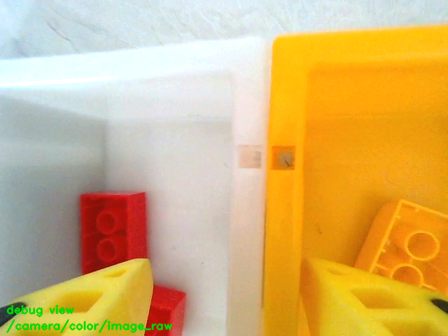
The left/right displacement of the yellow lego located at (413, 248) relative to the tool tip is 0.084 m right.
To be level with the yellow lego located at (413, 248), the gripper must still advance 0.026 m.
